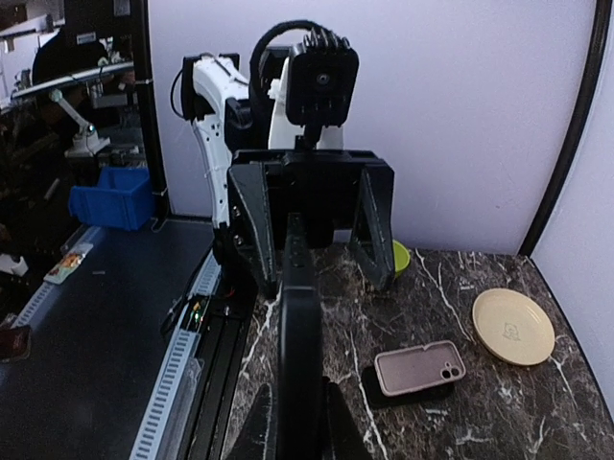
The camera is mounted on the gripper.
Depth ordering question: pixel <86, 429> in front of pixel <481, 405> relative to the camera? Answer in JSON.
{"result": true}
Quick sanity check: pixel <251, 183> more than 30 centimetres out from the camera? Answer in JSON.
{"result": false}
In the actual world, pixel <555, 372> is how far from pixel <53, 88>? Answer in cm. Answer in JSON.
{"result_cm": 132.1}
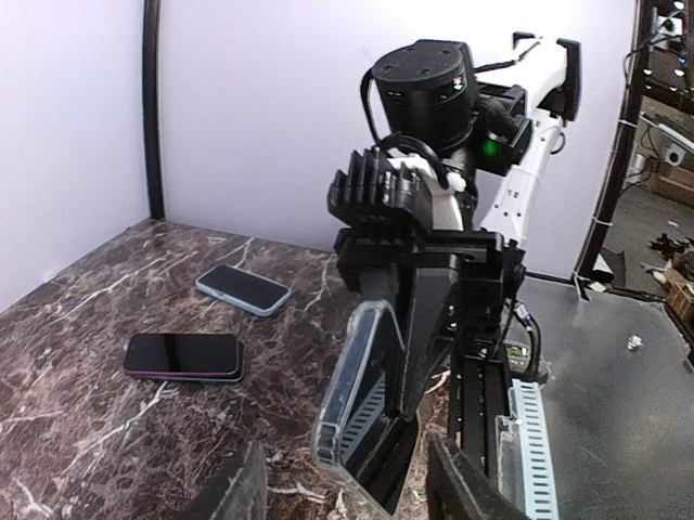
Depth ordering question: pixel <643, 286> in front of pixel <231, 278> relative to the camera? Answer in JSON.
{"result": false}
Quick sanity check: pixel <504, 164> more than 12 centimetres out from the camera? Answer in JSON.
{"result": true}
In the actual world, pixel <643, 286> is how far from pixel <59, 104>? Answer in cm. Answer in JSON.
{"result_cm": 369.0}
